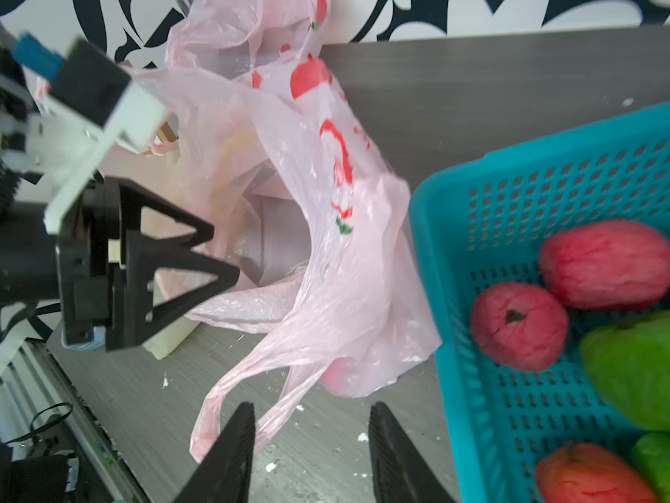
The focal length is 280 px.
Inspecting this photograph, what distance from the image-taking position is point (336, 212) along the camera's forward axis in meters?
0.139

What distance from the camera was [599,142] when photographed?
196 mm

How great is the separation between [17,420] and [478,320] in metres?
0.713

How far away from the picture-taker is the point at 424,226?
216 mm

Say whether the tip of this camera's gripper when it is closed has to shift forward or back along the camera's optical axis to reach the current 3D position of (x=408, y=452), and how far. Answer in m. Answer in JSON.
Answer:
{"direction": "back", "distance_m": 0.025}

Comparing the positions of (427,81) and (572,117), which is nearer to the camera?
(572,117)

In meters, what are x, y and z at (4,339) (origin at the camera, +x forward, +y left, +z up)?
(0.487, 0.611, -0.152)

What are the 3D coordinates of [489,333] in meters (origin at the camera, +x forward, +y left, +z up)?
(0.225, -0.120, -0.059)

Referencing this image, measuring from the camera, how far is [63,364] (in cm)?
47.7

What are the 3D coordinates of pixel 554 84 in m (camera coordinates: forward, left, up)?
(0.345, -0.257, 0.183)

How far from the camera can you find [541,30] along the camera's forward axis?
388mm

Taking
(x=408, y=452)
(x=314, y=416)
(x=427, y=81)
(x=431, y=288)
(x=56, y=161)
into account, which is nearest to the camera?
(x=408, y=452)

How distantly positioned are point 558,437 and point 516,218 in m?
0.162

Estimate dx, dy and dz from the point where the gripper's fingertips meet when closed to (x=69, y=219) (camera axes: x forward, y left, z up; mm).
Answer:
(52, 141, 67)

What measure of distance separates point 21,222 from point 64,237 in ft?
0.101

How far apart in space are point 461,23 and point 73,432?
31.93 inches

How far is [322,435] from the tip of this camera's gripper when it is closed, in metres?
0.228

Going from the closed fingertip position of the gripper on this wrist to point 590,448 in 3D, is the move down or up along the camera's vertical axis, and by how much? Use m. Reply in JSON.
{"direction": "down", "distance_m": 0.070}

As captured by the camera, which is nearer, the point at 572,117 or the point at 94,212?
the point at 94,212

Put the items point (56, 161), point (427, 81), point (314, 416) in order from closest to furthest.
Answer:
point (56, 161), point (314, 416), point (427, 81)

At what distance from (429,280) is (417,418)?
0.457 ft

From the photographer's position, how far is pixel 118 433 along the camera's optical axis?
0.380m

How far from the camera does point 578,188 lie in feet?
0.748

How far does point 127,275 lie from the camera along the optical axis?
0.489ft

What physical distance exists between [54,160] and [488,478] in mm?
293

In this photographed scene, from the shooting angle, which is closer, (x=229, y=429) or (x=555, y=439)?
(x=229, y=429)

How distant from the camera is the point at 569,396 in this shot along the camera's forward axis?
0.233 metres
